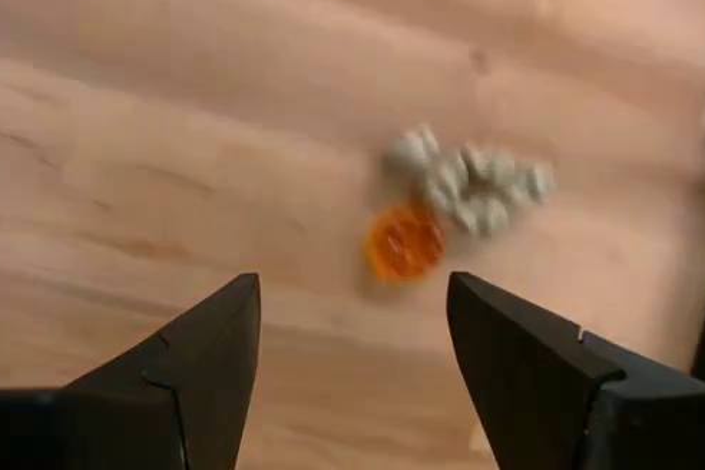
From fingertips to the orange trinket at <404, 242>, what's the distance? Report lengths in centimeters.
Around 4.4 cm
